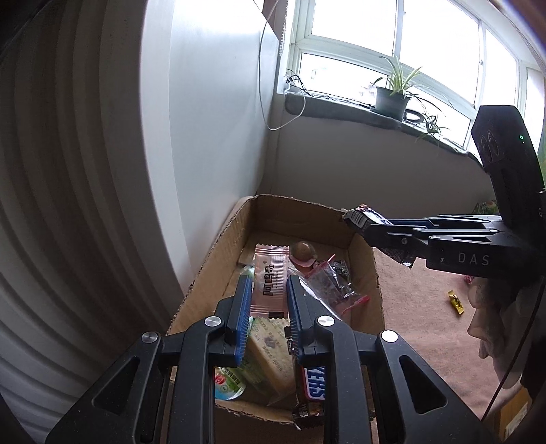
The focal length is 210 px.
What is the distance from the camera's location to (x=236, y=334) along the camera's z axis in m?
0.073

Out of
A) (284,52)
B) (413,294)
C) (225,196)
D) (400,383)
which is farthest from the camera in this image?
(284,52)

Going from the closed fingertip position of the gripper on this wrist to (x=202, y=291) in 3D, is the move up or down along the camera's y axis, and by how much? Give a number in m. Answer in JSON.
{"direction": "down", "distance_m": 0.025}

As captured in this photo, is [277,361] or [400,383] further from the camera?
[277,361]

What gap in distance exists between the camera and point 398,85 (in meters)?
0.572

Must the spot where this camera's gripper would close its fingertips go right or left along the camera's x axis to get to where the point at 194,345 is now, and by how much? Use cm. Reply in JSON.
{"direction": "left", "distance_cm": 2.6}

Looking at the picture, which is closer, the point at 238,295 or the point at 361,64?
the point at 238,295

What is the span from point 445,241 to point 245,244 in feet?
0.821

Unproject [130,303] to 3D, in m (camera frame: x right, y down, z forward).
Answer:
(-0.219, 0.120, 0.264)

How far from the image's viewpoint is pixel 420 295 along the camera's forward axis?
251mm

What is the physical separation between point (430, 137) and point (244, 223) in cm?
80.9

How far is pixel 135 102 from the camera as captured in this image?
0.292ft

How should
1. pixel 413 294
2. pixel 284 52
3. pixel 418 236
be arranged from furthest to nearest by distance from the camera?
pixel 284 52, pixel 413 294, pixel 418 236

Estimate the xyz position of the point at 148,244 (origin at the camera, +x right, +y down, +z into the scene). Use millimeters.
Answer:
(-106, 15, 164)

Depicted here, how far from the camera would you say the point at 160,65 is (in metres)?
0.093

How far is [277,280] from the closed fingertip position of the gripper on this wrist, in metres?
0.011

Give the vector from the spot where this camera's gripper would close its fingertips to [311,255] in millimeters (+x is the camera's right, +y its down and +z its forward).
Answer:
(59, 5, 151)

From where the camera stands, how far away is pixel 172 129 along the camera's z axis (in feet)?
0.480

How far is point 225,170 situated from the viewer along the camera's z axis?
0.323 meters

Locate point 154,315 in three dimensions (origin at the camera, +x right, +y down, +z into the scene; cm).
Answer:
(-18.0, 13.8, 27.3)

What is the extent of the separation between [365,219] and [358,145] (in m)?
0.637

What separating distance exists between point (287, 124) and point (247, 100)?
37.1cm

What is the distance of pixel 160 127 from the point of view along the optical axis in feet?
0.395

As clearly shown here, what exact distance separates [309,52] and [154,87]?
1446 mm

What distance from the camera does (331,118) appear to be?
641mm

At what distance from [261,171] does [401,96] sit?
63.2 centimetres

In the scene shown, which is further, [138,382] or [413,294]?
[413,294]
